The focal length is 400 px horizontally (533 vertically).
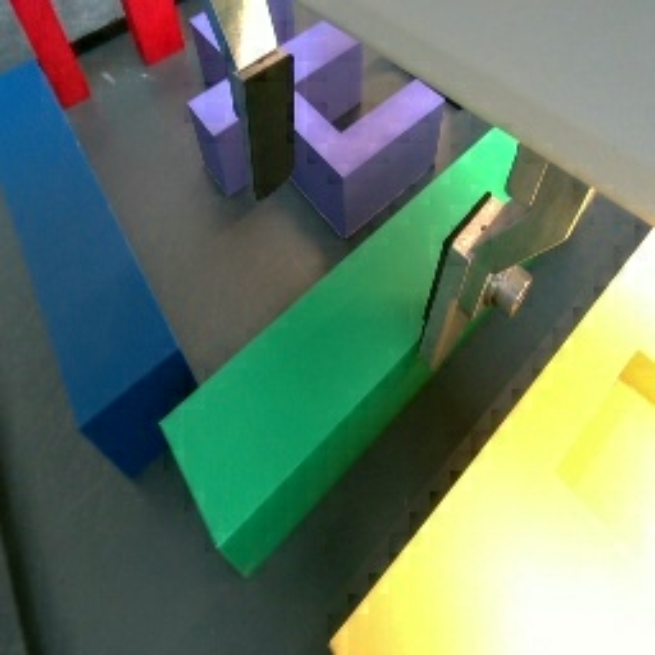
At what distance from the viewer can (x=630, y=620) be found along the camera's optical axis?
81 millimetres

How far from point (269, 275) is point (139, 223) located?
8.2cm

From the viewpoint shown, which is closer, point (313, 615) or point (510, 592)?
point (510, 592)

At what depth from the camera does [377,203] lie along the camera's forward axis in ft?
0.675

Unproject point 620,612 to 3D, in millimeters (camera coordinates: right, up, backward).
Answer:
(62, -44, -82)

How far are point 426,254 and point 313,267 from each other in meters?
0.066

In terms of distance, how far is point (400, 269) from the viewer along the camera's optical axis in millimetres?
145

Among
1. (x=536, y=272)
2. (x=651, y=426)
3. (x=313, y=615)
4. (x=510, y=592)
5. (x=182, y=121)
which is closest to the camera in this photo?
(x=510, y=592)

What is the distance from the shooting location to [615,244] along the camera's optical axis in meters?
0.192

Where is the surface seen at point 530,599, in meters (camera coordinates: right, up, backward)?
(0.045, -0.043, -0.084)

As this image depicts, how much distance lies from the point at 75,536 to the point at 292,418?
95 millimetres

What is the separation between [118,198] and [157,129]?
50 mm

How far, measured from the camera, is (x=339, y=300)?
141 millimetres

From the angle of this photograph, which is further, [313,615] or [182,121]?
[182,121]

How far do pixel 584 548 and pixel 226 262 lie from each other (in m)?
0.169

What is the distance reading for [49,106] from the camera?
0.210 meters

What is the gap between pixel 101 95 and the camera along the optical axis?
279 millimetres

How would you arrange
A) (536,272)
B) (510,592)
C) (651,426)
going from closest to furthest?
(510,592) → (651,426) → (536,272)

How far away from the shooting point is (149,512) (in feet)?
0.495

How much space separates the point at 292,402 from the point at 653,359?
10.1 centimetres

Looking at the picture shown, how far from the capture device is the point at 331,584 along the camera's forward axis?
136mm

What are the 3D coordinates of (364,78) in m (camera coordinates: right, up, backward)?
(0.030, 0.127, -0.268)

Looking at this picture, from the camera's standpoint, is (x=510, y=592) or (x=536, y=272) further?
(x=536, y=272)
